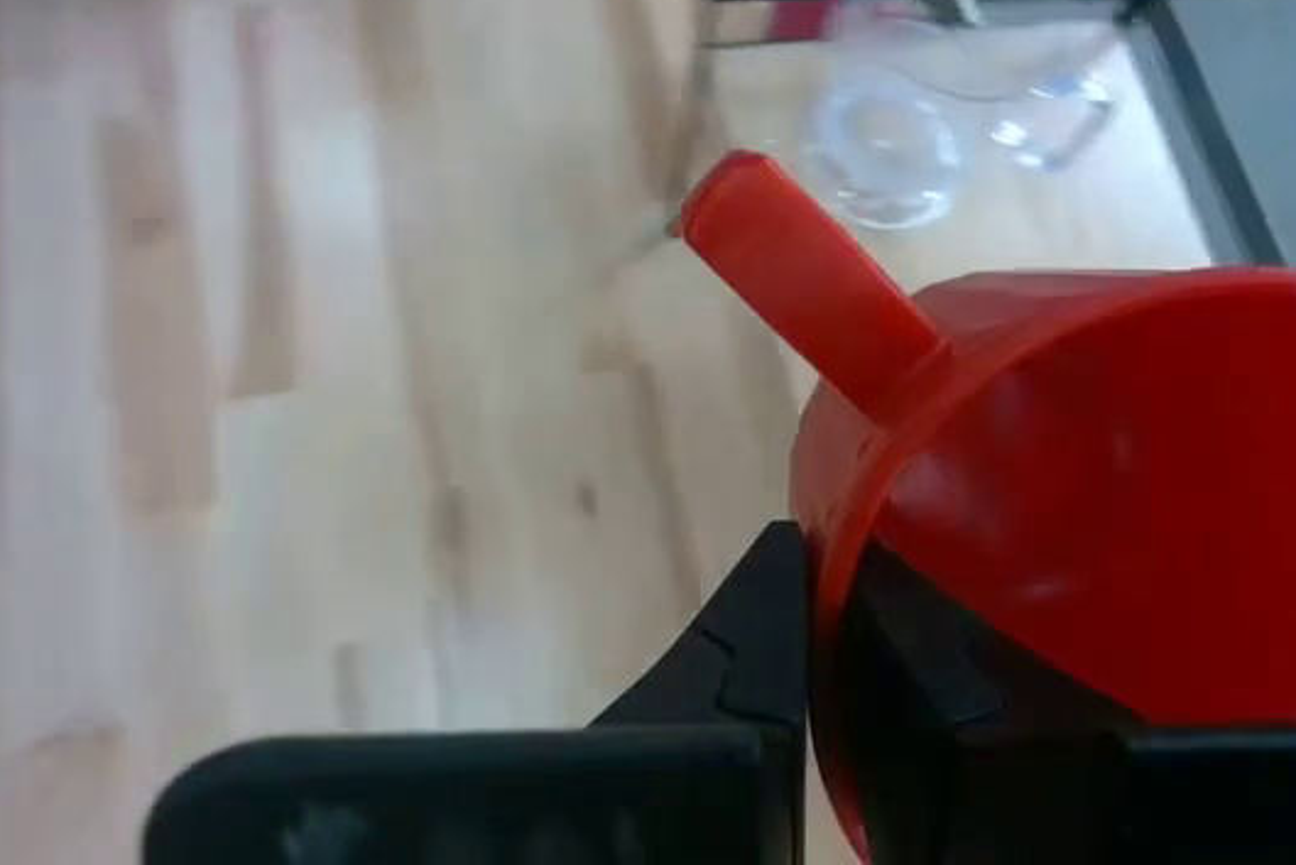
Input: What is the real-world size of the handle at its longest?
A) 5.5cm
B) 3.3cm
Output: B
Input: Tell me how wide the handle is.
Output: 1.4cm
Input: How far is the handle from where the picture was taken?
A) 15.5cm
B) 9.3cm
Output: B
